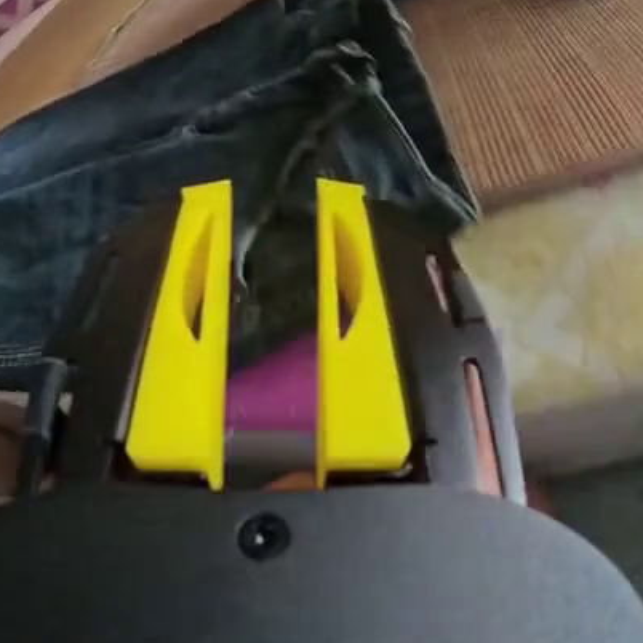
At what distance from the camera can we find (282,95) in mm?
333

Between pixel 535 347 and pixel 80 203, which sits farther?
pixel 80 203

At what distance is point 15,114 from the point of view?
72.2cm

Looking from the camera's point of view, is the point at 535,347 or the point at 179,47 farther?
the point at 179,47

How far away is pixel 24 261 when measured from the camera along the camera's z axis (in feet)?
1.341

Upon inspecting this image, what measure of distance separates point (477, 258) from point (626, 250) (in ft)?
0.304

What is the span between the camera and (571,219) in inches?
10.17

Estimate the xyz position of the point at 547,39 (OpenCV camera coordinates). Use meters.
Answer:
(0.199, -0.223, 0.309)

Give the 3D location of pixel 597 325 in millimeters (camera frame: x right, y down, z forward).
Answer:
(153, 10, 234)

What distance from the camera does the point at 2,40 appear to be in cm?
173.4

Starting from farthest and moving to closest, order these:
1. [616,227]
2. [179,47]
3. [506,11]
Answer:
[179,47] > [506,11] > [616,227]

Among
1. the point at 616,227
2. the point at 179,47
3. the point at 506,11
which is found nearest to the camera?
the point at 616,227

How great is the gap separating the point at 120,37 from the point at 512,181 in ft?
2.584

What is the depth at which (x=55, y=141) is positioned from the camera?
1.730ft

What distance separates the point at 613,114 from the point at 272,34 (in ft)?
1.119

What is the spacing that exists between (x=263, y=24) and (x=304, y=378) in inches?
15.54

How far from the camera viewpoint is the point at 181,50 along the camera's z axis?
499 mm

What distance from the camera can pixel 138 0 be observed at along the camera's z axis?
0.805 meters

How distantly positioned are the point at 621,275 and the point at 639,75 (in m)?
0.163

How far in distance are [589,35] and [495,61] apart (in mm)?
87

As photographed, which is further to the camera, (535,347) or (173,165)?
(173,165)

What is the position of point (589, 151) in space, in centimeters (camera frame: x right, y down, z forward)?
(18.0, -10.1, 25.9)

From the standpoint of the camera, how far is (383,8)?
1.036ft
